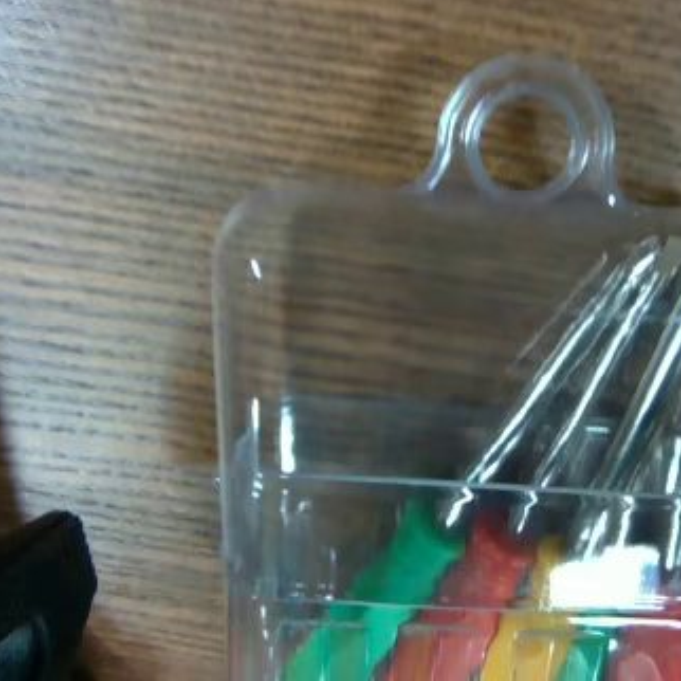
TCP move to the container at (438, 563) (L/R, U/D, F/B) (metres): right 0.002, then down 0.007, then forward 0.004
